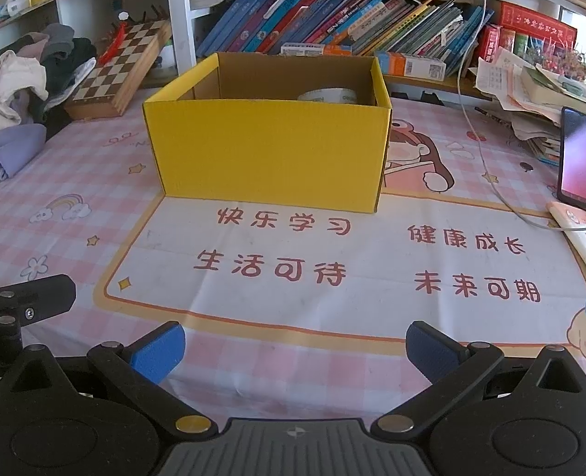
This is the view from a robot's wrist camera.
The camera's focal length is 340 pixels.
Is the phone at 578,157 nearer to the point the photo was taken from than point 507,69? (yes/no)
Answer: Yes
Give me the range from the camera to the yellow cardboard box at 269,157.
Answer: 31.8 cm
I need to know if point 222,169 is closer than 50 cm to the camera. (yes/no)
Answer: Yes
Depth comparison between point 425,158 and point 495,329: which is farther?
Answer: Point 425,158
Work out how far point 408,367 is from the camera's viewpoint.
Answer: 22.4 cm
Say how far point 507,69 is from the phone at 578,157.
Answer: 26.4 cm
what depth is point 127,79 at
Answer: 55.8 cm
